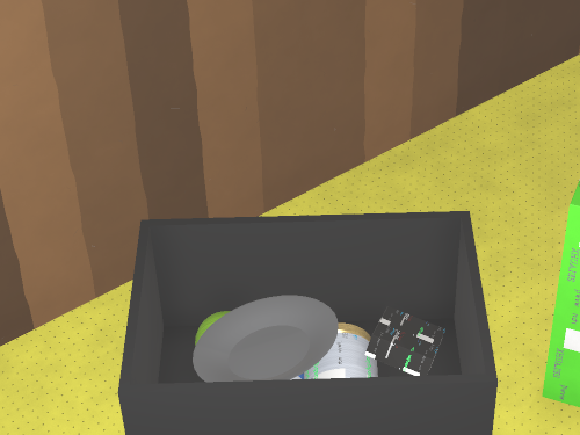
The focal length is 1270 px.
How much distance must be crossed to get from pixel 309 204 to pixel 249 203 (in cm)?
8.5

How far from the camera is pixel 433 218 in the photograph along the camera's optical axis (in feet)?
4.777

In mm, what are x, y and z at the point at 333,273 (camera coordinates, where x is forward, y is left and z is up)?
(1513, -52, -66)

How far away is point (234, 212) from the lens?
1.753 meters

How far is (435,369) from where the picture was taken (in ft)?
4.934

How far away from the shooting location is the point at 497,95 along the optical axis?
78.06 inches

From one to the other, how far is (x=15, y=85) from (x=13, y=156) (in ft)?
0.304

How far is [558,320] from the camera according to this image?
4.533 feet

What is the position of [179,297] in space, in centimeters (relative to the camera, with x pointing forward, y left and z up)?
(153.9, 13.3, -9.7)

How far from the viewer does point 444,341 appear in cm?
153.7

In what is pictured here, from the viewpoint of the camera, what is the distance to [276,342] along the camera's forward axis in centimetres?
142.9

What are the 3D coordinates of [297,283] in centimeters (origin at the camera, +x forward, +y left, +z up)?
(152.5, -0.9, -7.9)

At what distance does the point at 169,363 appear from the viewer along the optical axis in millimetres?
1527

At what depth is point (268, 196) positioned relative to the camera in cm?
177.8
